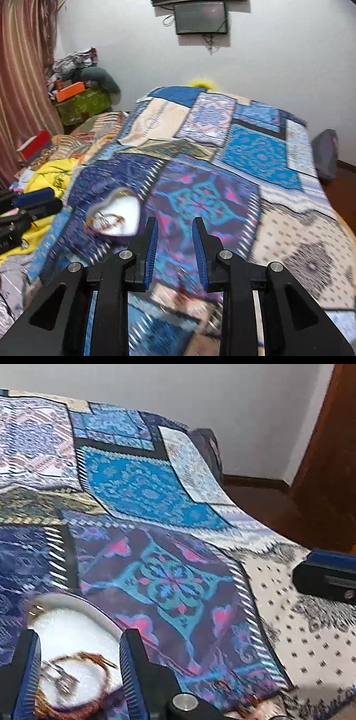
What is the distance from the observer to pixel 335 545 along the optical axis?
1.965m

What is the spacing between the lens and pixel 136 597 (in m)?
0.298

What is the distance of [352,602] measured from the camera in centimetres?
15.7

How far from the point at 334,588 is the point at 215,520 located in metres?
0.462

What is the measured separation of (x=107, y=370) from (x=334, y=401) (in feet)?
4.826

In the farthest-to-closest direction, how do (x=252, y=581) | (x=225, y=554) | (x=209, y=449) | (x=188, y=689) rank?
1. (x=209, y=449)
2. (x=225, y=554)
3. (x=252, y=581)
4. (x=188, y=689)

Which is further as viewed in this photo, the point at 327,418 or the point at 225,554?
the point at 327,418

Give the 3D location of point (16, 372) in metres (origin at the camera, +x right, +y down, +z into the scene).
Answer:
(-0.621, -0.730, 1.128)

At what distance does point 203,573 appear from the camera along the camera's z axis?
1.180ft

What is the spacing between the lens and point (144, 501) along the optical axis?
59.5 centimetres

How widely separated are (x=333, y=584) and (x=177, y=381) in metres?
1.580

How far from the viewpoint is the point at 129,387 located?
4.683 ft

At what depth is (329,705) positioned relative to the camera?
273mm

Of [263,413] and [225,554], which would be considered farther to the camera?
[263,413]

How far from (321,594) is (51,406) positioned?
70.4 centimetres

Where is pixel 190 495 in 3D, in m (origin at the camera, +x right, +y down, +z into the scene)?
(0.028, -0.096, 0.687)

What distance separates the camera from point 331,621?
0.351m

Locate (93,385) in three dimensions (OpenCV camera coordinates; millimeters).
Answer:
(-341, -713, 1338)

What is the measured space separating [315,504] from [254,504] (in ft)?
1.520

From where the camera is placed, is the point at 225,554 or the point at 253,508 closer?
the point at 225,554

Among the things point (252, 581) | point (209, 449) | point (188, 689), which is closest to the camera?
point (188, 689)

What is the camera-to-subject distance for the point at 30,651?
0.095 meters

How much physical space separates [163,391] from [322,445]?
45.33 inches
